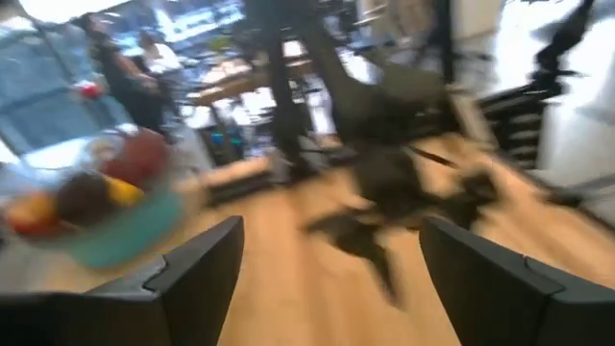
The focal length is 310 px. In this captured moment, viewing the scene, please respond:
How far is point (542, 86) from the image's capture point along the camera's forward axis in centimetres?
71.1

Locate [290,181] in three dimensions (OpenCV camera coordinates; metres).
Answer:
(-0.043, 0.012, 0.711)

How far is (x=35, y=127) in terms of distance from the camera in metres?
3.42

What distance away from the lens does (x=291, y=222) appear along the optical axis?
601 millimetres

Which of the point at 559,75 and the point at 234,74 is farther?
the point at 234,74

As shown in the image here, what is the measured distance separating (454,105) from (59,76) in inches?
156.05

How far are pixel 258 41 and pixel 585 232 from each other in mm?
545

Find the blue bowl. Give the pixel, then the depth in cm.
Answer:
(126, 239), 35.6 cm

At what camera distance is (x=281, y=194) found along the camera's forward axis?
0.70 meters

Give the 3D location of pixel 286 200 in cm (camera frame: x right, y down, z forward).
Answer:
(-4.9, 5.2, 67.2)

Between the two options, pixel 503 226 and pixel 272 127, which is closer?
pixel 503 226

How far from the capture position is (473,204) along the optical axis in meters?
0.29

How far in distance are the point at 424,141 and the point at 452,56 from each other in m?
0.19

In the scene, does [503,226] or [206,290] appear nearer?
[206,290]

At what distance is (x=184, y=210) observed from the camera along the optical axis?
0.44 metres

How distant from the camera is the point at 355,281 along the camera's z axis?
17.52 inches

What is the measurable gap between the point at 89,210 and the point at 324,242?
1.104 feet

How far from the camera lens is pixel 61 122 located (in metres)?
3.39
